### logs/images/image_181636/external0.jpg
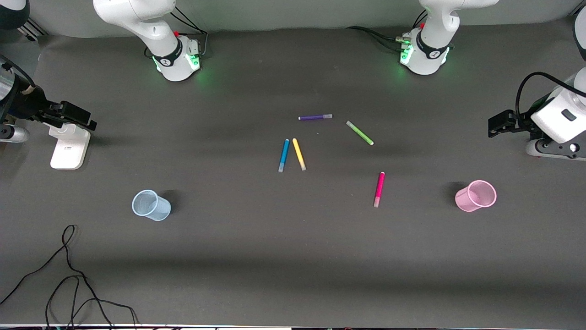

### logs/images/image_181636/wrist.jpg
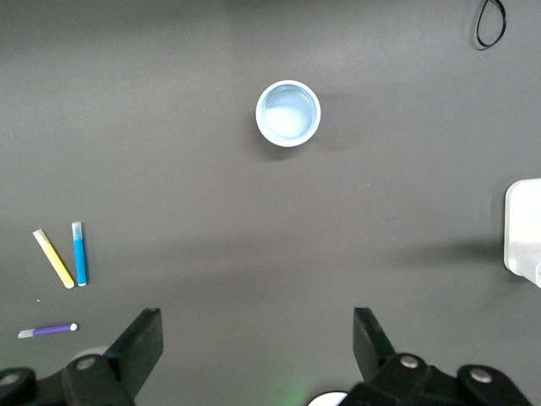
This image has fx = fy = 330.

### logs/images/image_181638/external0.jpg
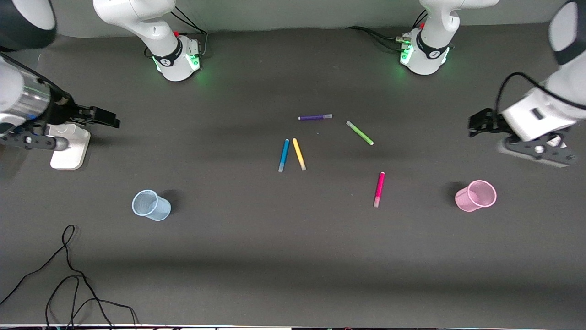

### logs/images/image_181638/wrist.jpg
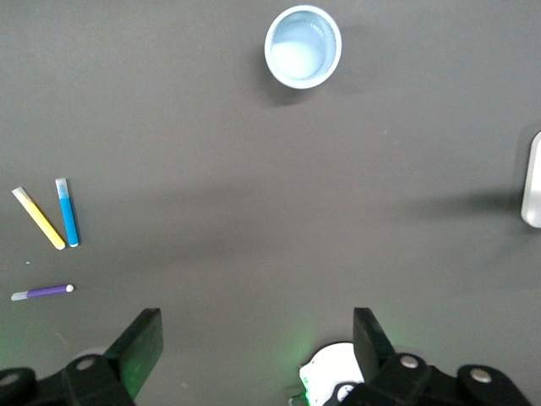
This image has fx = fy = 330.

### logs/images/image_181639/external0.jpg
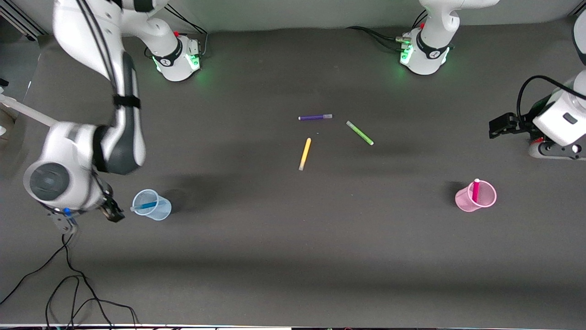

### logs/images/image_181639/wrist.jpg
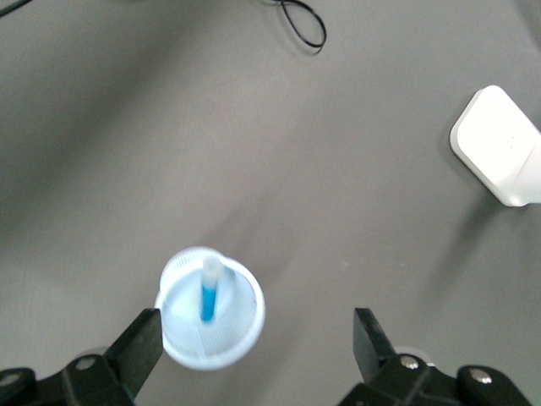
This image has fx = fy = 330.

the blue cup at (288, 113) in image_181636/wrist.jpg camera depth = 54.7 centimetres
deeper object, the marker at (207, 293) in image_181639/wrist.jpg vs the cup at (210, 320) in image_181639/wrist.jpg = the cup
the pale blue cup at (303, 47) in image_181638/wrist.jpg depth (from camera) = 46.9 centimetres
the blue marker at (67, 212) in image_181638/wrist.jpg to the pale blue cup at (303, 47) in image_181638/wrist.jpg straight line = 49.3 centimetres
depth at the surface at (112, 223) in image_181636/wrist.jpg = 62.7 centimetres
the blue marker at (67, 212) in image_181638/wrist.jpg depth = 58.4 centimetres
